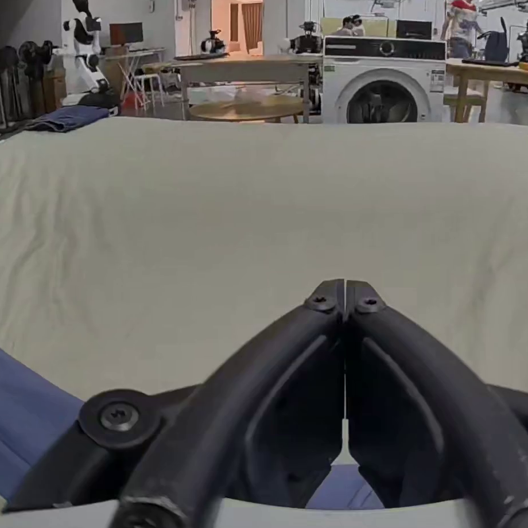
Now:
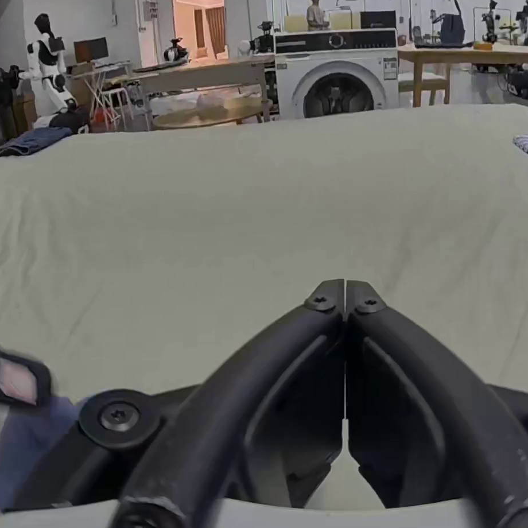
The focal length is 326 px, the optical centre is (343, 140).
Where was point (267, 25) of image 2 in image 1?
[308, 25]
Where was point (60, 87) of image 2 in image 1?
[93, 67]
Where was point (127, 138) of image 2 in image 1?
[163, 125]
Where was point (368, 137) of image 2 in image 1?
[425, 149]
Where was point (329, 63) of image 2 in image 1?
[377, 70]
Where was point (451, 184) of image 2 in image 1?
[516, 204]
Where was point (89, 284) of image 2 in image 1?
[140, 284]
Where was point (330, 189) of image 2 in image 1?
[398, 199]
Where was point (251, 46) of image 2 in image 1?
[291, 45]
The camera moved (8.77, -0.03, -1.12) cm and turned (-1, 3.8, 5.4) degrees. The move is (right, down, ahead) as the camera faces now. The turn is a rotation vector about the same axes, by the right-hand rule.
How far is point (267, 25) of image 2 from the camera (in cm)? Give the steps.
Same point in image 1: (308, 25)
Lens distortion: too large to triangulate
Depth by eye ≈ 282.7 cm
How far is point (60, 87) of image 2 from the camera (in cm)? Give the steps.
Same point in image 1: (93, 67)
Lens distortion: too large to triangulate
Depth by eye ≈ 279.0 cm
